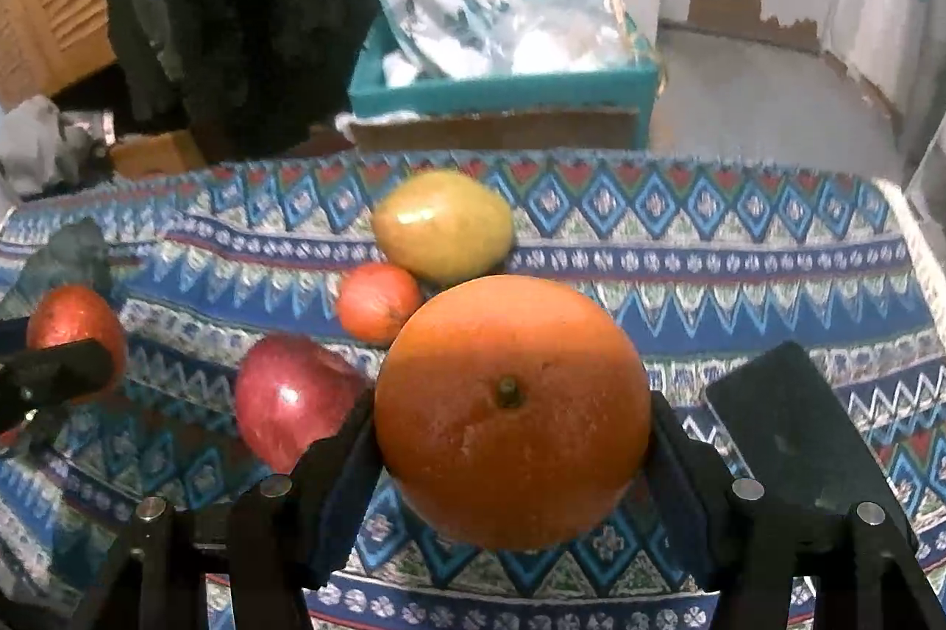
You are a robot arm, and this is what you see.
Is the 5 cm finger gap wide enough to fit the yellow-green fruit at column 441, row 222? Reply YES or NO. NO
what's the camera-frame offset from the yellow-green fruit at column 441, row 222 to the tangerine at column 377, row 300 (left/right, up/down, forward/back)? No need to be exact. left 3 cm; down 4 cm; back 0 cm
